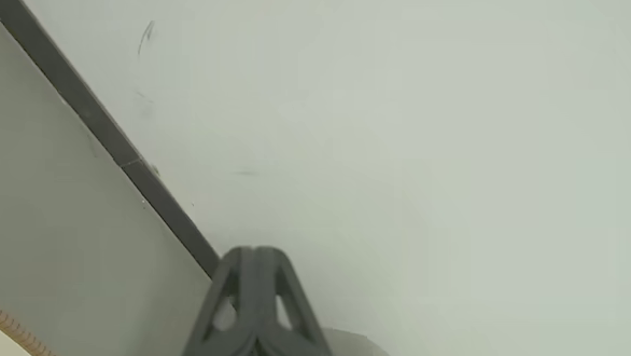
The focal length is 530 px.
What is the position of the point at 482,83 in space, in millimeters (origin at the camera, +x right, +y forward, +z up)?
(150, 491, 83)

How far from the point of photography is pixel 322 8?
47.2cm

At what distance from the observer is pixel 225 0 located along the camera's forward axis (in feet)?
1.564

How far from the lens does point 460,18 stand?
46.3 centimetres

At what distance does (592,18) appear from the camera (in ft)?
1.483

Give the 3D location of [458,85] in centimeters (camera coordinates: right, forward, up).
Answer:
(12.9, 49.5, 8.2)

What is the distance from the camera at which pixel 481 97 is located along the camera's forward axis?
498mm

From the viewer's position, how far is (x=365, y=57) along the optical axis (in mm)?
493

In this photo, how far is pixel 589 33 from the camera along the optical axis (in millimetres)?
458

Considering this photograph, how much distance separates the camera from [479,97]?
1.636 feet

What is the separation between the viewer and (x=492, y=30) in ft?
1.524
